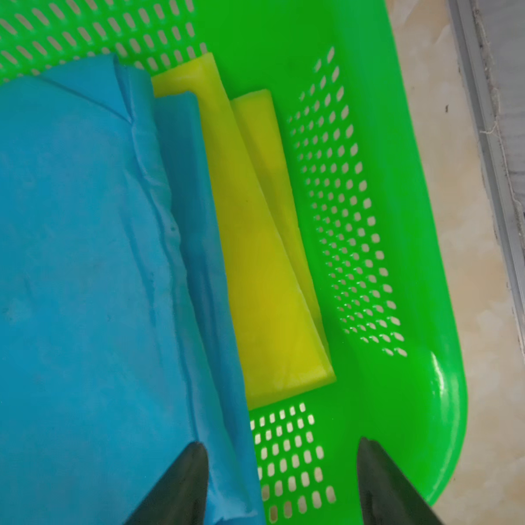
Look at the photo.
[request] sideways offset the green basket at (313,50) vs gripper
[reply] 1.1 cm right
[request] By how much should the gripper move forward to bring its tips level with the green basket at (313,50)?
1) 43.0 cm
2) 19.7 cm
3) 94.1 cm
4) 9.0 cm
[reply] 4
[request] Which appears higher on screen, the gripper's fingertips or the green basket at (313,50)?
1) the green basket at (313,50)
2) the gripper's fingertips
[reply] 1
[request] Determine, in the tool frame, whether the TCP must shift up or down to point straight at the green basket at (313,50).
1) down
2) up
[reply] 2
